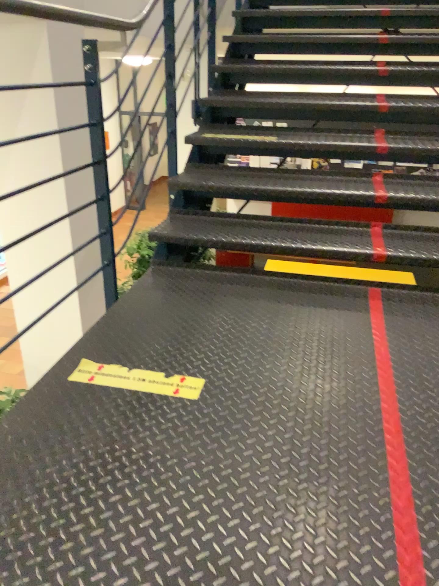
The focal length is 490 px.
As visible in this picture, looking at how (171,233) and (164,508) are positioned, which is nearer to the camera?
(164,508)

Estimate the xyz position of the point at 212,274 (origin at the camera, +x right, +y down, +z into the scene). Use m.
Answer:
(-0.03, -0.05, 2.18)

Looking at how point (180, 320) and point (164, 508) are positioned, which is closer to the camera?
point (164, 508)

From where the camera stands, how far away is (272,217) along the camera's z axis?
2363 millimetres

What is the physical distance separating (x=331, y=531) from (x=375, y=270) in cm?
134

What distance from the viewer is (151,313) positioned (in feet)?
6.07

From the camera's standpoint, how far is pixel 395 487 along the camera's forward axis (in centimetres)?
107

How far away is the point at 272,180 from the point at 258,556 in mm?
1854

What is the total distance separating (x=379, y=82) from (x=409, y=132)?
567mm

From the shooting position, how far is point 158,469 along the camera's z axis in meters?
1.12

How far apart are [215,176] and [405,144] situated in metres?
0.98

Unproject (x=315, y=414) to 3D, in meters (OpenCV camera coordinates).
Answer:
(0.26, 0.35, 1.31)

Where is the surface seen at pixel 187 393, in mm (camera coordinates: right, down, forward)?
(-88, 304, 1378)

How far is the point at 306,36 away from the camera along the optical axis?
3.14m

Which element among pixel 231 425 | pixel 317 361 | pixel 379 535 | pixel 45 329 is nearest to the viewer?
pixel 379 535

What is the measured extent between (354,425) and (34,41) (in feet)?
9.86

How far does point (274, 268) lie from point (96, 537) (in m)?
1.40

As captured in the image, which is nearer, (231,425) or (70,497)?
(70,497)

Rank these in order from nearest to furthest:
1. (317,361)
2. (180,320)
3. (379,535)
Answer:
(379,535) < (317,361) < (180,320)

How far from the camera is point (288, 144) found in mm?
2646

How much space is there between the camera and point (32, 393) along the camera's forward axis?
1396 millimetres

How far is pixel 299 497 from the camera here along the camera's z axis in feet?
3.45

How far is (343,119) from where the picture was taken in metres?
2.67
